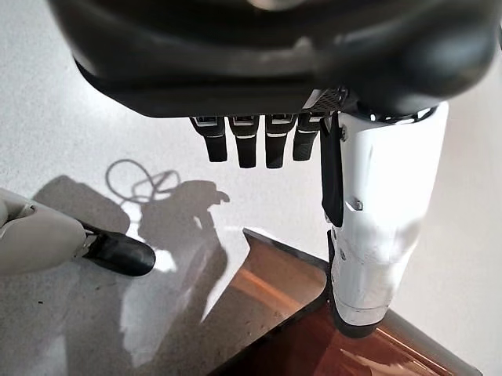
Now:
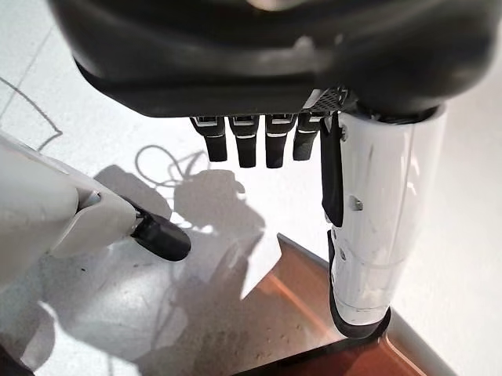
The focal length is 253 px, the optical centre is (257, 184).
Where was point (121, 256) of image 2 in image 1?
[80, 281]
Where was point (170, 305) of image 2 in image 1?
[143, 321]
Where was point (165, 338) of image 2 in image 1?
[143, 354]
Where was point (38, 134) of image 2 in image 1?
out of view
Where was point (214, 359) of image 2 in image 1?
[197, 364]
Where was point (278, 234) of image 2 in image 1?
[243, 229]
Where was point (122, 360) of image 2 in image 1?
out of view
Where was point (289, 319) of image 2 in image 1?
[266, 308]
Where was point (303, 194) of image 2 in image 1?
[261, 187]
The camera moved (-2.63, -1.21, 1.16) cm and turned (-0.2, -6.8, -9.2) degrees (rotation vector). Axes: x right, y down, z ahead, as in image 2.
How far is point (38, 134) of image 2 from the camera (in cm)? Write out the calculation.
Same point in image 1: out of view, so can't triangulate
Depth by eye: about 45.5 cm
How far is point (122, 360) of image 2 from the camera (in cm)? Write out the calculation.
Same point in image 1: out of view, so can't triangulate
Depth by eye: about 43.7 cm
